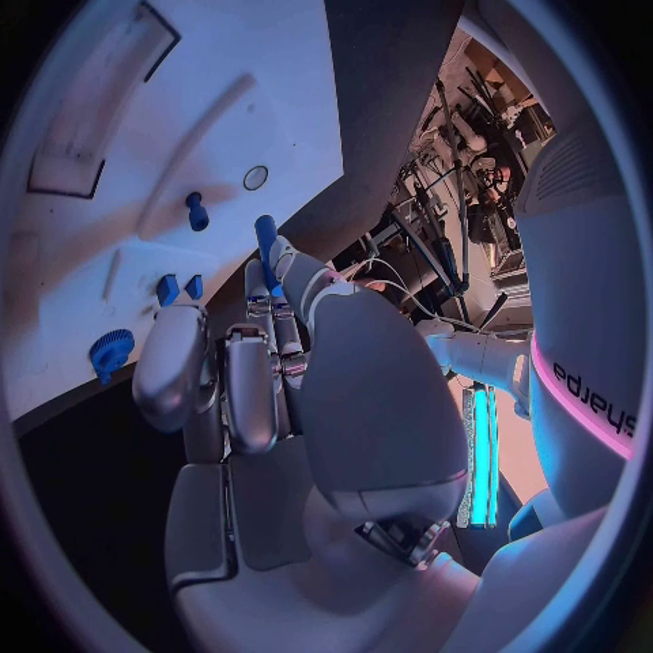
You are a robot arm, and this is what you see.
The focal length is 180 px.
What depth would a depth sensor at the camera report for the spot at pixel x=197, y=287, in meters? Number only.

0.175

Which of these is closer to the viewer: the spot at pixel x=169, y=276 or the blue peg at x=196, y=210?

blue peg at x=196, y=210

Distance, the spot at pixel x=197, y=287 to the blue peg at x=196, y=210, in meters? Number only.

0.100

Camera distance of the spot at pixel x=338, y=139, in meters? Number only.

0.147

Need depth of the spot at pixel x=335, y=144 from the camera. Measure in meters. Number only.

0.152

